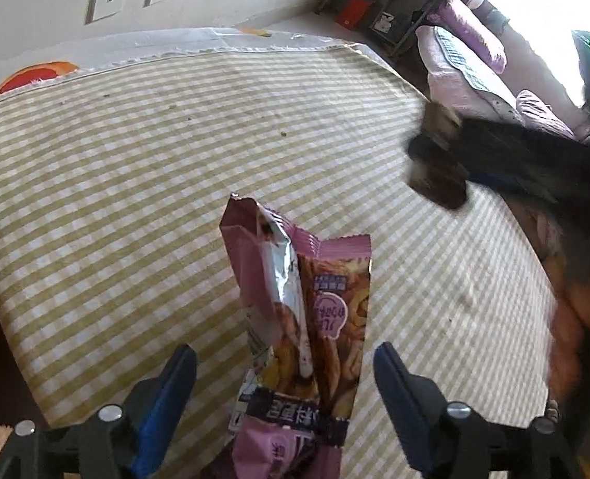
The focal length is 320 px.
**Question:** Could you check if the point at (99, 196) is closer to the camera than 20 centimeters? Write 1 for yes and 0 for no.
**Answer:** 1

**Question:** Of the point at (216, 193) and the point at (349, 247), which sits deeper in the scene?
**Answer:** The point at (216, 193).

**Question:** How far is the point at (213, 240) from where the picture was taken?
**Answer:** 15.7 centimeters.

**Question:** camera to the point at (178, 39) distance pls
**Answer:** 23.6 centimeters.

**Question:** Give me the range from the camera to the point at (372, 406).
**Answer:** 15.1 centimeters.

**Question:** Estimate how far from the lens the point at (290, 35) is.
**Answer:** 33.7 centimeters.

